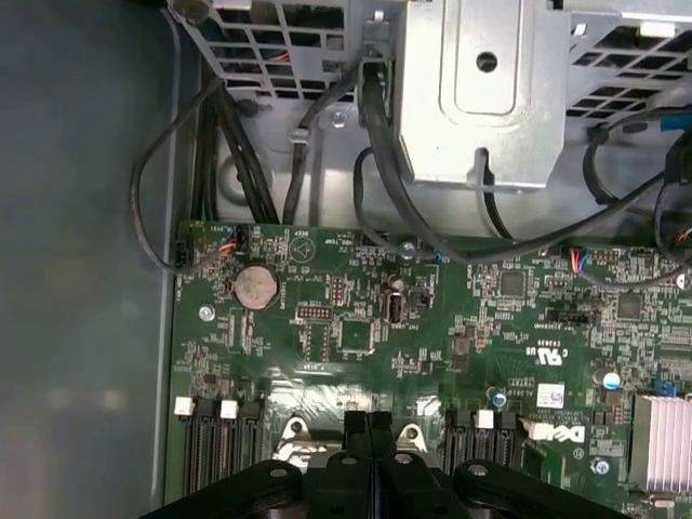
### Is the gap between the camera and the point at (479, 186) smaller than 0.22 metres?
Yes

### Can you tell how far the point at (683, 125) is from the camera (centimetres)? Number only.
19.3

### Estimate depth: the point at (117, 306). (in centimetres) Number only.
16.0

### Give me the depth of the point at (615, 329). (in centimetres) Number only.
20.7

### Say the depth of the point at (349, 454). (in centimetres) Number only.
11.8

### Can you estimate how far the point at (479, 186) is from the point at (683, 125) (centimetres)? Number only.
13.6

